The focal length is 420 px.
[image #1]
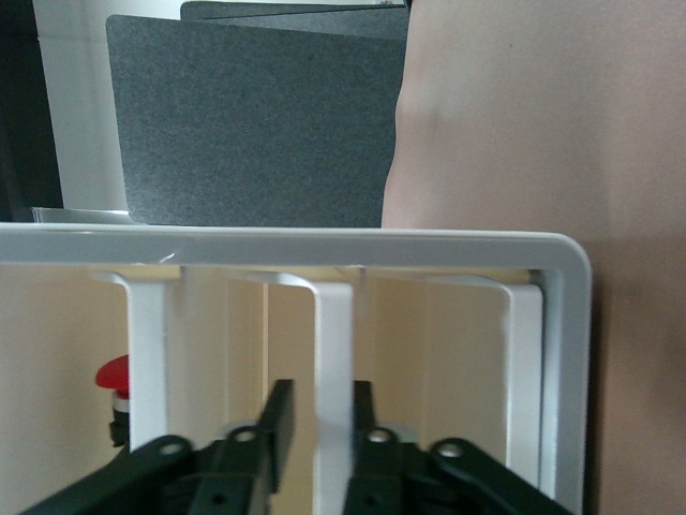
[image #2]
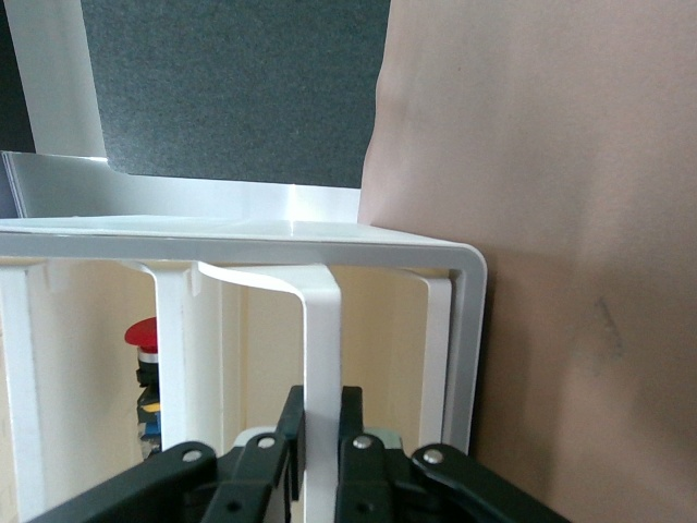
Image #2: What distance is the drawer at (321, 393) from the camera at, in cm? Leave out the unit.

14.3

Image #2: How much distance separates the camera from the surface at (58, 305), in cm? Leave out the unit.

20.7

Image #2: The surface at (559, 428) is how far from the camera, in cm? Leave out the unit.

15.9

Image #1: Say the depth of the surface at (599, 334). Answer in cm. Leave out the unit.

15.1

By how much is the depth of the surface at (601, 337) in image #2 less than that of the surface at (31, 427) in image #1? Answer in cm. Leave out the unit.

2.6

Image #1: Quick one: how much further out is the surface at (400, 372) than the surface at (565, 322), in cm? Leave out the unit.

15.0

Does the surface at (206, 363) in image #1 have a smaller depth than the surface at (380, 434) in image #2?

Nope.

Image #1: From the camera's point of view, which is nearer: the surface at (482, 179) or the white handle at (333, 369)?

white handle at (333, 369)

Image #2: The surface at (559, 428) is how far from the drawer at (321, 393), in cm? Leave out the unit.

9.2

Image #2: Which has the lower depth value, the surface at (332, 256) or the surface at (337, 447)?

surface at (337, 447)

